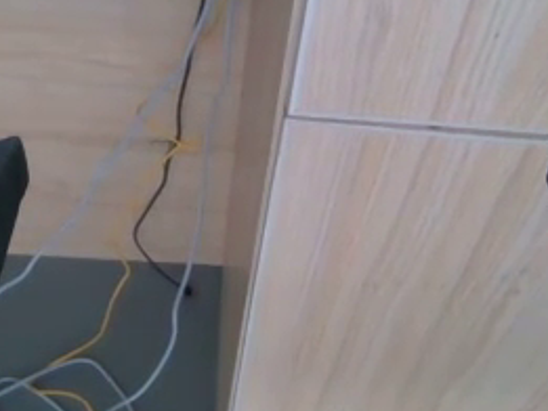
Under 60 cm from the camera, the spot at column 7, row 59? No
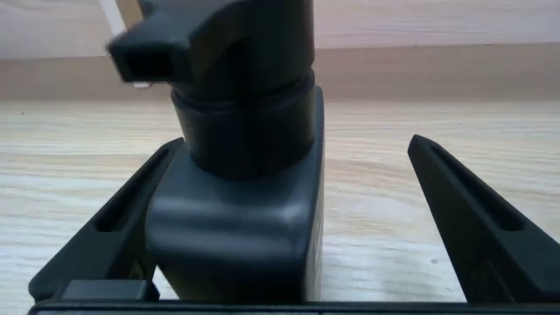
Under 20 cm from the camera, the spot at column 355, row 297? Yes
